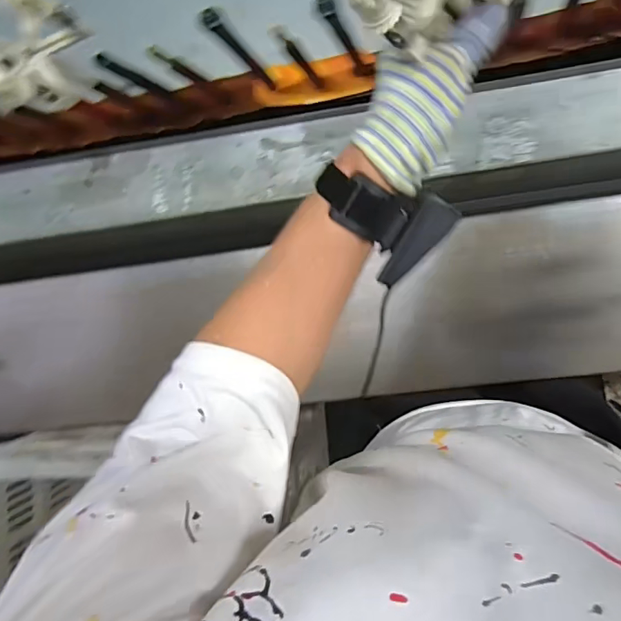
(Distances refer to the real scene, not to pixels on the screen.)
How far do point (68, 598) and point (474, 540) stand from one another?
0.17 metres

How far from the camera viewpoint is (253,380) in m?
0.32

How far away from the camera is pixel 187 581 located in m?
0.26

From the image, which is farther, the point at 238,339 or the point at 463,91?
the point at 238,339

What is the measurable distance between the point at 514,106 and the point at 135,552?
0.51 meters

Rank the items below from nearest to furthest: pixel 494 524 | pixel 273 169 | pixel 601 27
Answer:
pixel 494 524 → pixel 601 27 → pixel 273 169

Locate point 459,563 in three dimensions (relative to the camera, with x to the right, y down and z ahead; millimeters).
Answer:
(69, 111, 224)

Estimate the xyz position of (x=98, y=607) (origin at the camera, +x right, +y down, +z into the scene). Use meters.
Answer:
(-0.082, 0.119, 0.235)

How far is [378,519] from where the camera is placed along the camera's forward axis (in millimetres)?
261

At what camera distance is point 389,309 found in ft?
2.31

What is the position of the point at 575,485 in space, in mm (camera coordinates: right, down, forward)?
(160, 103, 279)

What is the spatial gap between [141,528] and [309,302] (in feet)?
0.48

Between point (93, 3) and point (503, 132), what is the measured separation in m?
1.24

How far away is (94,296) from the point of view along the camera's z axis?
1102 millimetres

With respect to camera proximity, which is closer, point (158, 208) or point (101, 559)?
point (101, 559)

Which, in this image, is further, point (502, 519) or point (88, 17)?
point (88, 17)

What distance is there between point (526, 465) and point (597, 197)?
1.523 ft

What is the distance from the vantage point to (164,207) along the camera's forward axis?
23.93 inches

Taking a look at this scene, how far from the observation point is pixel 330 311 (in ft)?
1.13

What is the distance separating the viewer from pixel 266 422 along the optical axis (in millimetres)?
321

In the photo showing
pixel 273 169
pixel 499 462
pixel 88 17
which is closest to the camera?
pixel 499 462

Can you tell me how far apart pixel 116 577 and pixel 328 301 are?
0.18 meters

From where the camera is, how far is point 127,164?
2.027 ft
